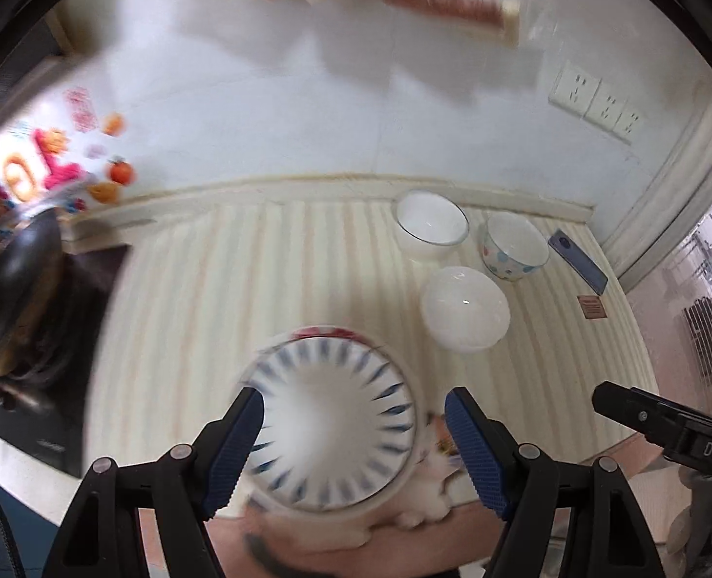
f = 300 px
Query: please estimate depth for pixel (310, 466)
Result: Estimated at 25.5 centimetres.
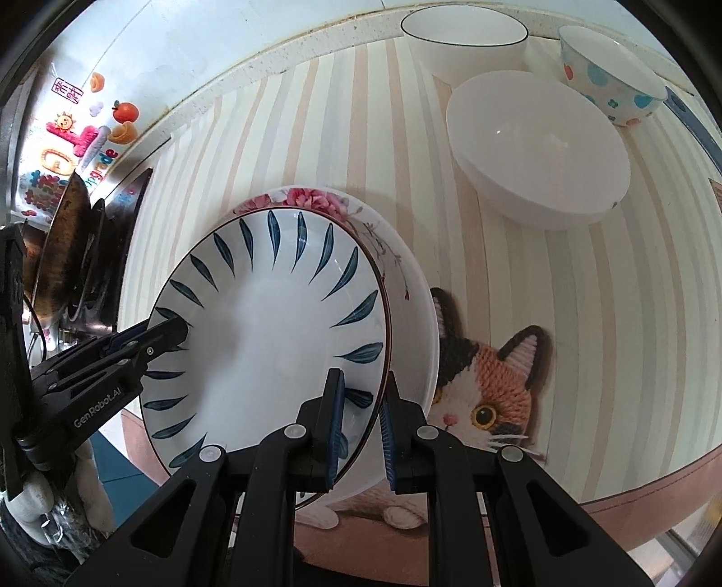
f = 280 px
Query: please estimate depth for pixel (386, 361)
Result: Estimated at 10.9 centimetres.
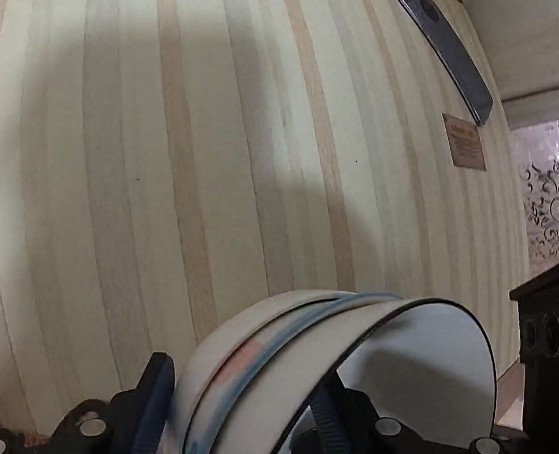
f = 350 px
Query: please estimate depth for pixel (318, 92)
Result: Estimated at 20.0 centimetres.
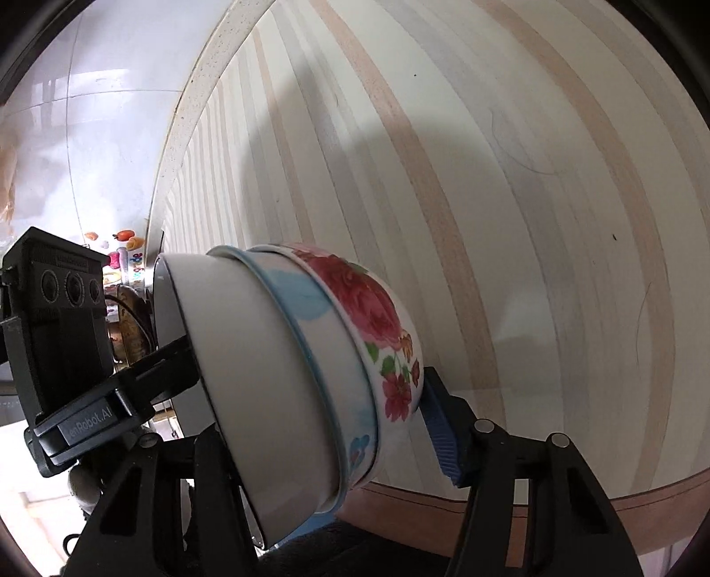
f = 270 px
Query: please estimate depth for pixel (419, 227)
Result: Estimated at 11.0 centimetres.
